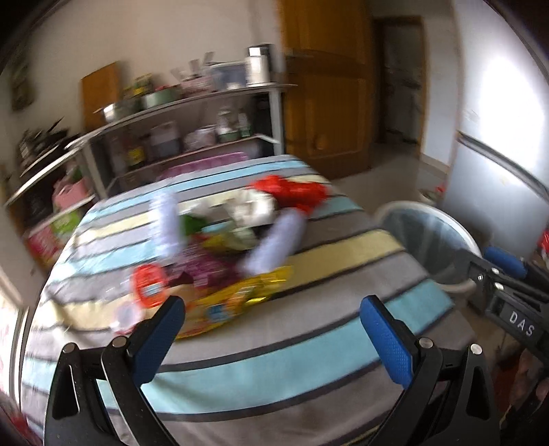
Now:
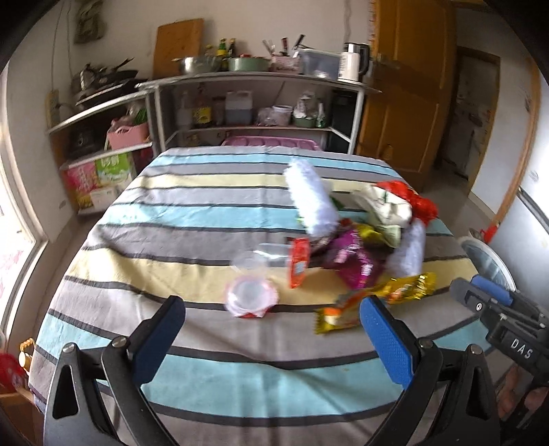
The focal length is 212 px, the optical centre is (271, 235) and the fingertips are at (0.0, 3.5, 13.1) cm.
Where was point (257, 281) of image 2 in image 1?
[131, 306]
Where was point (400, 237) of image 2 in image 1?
[255, 237]
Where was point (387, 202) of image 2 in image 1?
[247, 204]
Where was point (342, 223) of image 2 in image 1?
[196, 239]
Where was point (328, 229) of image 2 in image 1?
[175, 250]
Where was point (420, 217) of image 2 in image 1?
[298, 204]
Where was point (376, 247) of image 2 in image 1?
[229, 254]
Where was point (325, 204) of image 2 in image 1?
[170, 228]
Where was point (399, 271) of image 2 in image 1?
[247, 273]
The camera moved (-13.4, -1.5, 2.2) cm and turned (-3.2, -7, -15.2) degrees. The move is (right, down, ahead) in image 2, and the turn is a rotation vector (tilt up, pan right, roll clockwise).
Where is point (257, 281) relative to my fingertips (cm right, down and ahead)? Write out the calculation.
In image 1: (131, 306)
Lens distortion: too large to triangulate
Estimated depth ~ 19.3 cm
Right of the camera = (x - centre x) * depth / focal length = (257 - 271) * 19.3 / 212 = -1.3 cm
Down from the camera = (y - centre y) * depth / focal length = (281 - 235) * 19.3 / 212 = 4.2 cm
Offset = (right, down, depth) - fingertips = (-1.3, 4.2, 19.3) - (0.0, 3.5, 13.1) = (-1.3, 0.7, 6.2) cm
If I closed now, would that point be between the fingertips? no
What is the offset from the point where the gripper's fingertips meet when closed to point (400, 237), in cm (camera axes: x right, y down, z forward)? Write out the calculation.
In image 1: (255, 237)
Lens distortion: too large to triangulate
Estimated depth ~ 22.1 cm
Right of the camera ~ 15.6 cm
Down from the camera ~ 0.2 cm
Offset = (right, down, depth) - fingertips = (15.6, 0.2, 22.1) - (0.0, 3.5, 13.1) = (15.6, -3.3, 9.0) cm
If I closed now, would that point be between the fingertips? no
